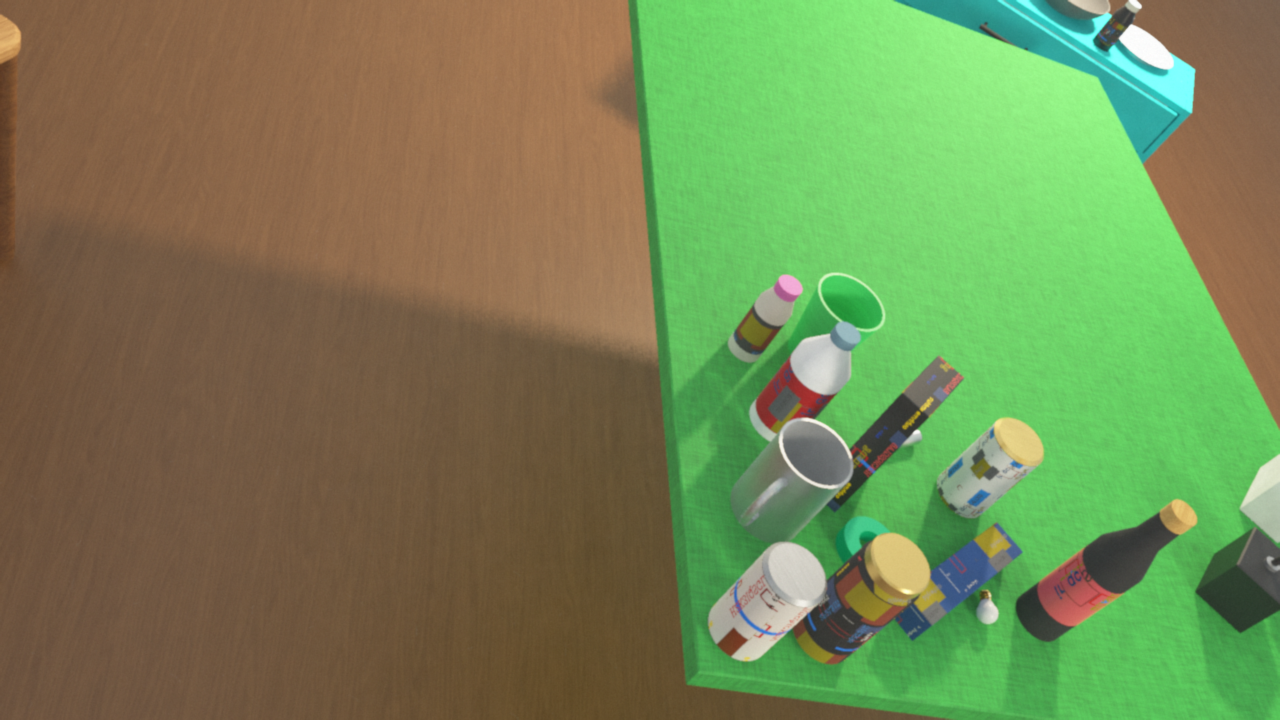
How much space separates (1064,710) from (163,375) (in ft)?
4.777

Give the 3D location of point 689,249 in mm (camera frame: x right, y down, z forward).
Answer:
(63, -141, 1455)

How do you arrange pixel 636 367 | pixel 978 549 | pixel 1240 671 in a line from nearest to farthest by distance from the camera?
1. pixel 978 549
2. pixel 1240 671
3. pixel 636 367

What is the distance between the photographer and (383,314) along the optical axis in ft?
7.082

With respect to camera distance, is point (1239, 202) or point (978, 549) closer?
point (978, 549)

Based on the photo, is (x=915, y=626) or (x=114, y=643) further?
(x=114, y=643)

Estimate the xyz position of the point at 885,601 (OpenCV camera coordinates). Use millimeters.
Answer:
(224, 220, 1037)

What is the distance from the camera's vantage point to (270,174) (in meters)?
2.267

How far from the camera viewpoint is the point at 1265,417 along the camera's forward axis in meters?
1.763

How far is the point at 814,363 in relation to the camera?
3.993ft

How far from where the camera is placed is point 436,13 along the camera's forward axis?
2.829 metres

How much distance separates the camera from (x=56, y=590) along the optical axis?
63.25 inches

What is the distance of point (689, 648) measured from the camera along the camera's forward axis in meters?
1.098

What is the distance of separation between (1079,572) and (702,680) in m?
0.432

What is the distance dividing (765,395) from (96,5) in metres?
1.843

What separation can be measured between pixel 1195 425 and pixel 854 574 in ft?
2.880

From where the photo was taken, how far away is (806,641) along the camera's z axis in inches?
44.05
